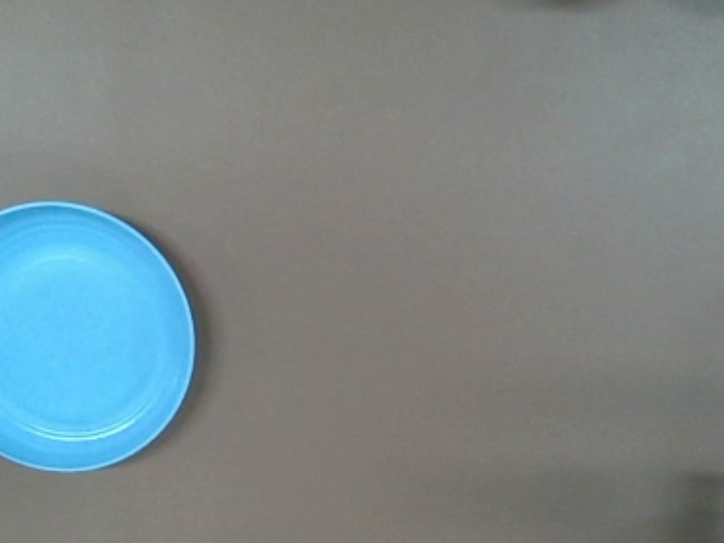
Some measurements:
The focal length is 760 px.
the blue plate located at (61, 334) depth from viewpoint: 54.0 cm
the surface at (159, 159) z-depth: 53.8 cm
the surface at (510, 350) observed depth: 57.4 cm
the surface at (654, 215) z-depth: 57.2 cm
camera range to the surface at (38, 520): 55.8 cm
